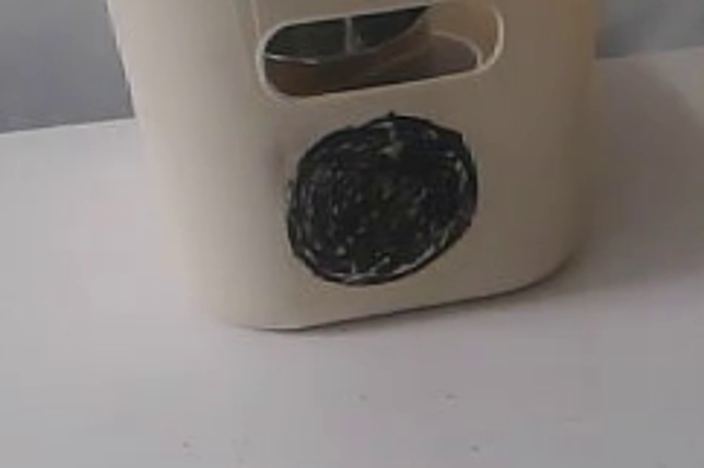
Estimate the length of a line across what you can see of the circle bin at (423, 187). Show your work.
Actual size ≈ 15.8 cm
Opposite edges: (129, 80), (596, 15)
Apparent size = sqrt((596 - 129)^2 + (80 - 15)^2) = 472 px
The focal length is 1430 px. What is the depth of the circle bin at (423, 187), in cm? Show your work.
Depth = focal length * actual size / apparent size = 1430 * 15.8 / 472 = 47.9 cm
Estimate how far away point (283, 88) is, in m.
0.477
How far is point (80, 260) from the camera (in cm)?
59.2
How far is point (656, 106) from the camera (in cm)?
67.2
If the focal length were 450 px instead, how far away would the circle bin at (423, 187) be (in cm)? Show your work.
Depth = focal length * actual size / apparent size = 450 * 15.8 / 472 = 15.1 cm
